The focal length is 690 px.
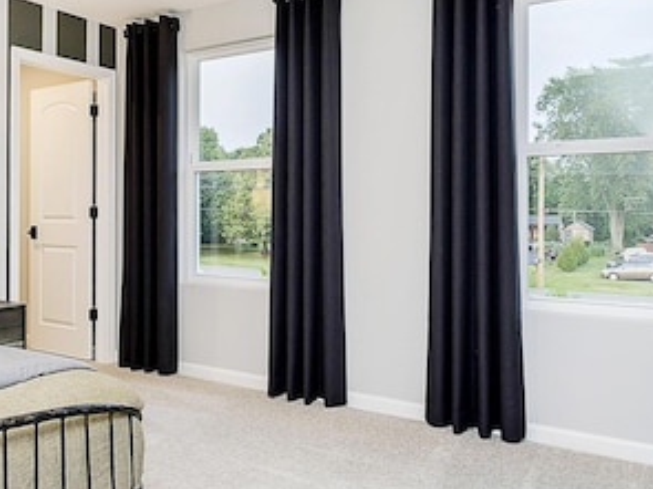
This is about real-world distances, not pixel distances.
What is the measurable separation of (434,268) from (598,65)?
1.27 m

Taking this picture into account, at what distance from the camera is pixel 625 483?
9.97 ft

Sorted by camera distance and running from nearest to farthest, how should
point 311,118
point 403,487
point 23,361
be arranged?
point 23,361 → point 403,487 → point 311,118

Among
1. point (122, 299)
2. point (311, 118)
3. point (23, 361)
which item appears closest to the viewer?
point (23, 361)

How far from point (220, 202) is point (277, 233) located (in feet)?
2.35

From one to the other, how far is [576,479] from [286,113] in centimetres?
243

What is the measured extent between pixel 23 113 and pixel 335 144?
9.73 feet

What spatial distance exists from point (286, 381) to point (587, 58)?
2431 millimetres

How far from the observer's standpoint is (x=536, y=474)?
310 cm

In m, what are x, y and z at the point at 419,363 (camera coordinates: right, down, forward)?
(0.49, 0.64, 3.85)

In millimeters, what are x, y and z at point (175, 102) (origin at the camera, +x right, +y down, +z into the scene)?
(-1055, -988, 4689)

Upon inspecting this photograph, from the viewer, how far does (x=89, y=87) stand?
195 inches

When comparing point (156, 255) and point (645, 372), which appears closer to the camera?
point (645, 372)

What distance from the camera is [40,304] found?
17.6 feet

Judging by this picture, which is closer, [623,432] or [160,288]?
[623,432]

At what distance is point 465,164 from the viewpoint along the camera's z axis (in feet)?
11.6

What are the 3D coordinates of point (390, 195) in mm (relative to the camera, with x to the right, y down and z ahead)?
(348, -278, 3894)

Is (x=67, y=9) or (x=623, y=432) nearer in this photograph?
(x=623, y=432)

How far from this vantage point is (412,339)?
386 centimetres

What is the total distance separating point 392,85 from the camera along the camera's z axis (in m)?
3.85

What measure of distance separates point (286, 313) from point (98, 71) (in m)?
2.27

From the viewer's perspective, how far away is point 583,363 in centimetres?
344

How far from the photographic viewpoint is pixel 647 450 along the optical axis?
3289 millimetres
